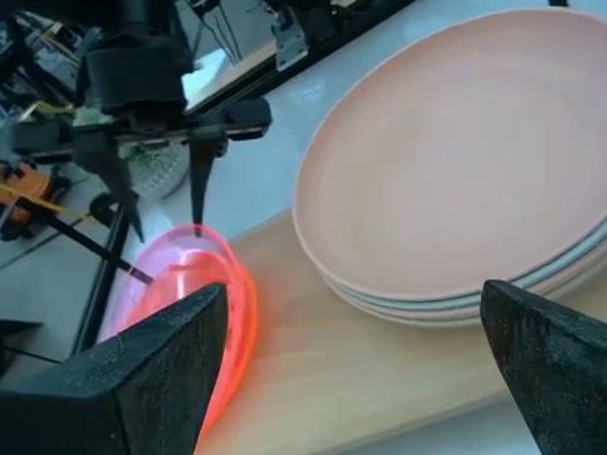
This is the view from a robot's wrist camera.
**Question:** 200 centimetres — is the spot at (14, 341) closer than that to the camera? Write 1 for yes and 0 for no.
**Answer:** 0

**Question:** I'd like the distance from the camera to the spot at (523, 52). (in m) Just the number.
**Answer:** 0.25

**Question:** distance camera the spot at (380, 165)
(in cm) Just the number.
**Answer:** 28

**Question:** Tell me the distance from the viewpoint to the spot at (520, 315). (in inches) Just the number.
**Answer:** 3

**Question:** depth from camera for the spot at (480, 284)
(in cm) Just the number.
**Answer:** 17

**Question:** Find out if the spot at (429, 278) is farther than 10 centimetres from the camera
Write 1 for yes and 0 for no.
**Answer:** 1

